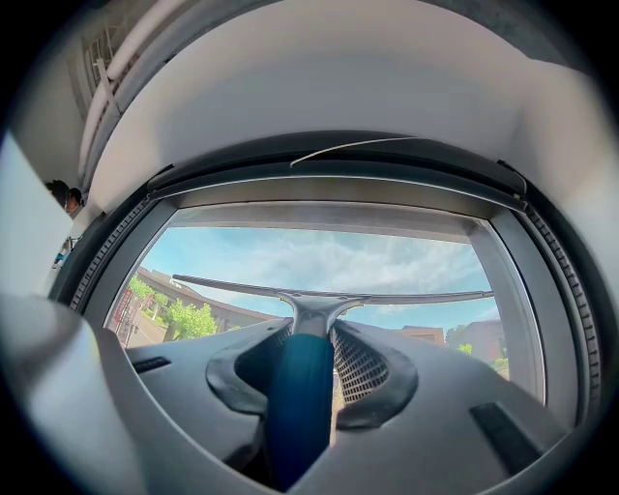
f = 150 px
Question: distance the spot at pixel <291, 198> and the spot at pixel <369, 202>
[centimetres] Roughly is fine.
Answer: 14 centimeters.

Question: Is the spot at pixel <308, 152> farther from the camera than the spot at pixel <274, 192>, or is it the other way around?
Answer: The spot at pixel <274, 192>.

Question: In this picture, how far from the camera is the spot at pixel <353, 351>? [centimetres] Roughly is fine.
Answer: 7 centimeters.

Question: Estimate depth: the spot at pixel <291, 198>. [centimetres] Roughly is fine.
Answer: 26 centimeters.

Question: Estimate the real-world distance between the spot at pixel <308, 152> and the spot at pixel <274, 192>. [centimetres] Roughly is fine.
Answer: 11 centimeters.

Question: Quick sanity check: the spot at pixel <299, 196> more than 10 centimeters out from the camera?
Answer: Yep.

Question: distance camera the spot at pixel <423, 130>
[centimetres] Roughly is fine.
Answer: 16 centimeters.

